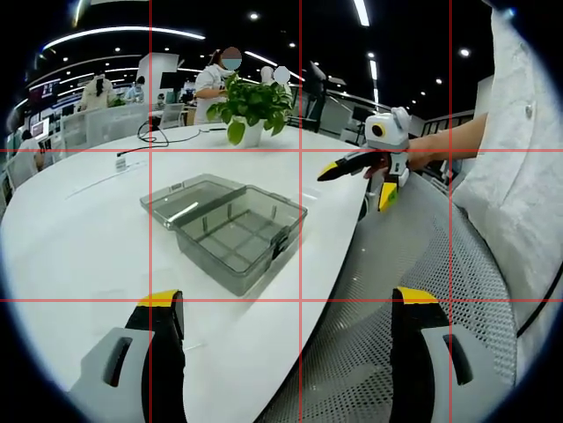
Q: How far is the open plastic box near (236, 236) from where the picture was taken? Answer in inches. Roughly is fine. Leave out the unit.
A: 11
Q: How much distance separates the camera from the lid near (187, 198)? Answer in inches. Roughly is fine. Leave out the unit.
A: 11
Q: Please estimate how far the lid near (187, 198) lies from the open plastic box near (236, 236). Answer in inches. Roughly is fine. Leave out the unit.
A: 4
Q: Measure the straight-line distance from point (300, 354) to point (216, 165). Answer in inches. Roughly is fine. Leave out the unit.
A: 20
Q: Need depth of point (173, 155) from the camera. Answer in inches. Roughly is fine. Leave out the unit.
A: 21
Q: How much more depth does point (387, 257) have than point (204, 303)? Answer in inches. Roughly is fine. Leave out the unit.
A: 2
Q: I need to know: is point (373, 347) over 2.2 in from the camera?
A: Yes.
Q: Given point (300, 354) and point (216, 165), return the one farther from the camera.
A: point (216, 165)
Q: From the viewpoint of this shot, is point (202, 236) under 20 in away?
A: Yes.
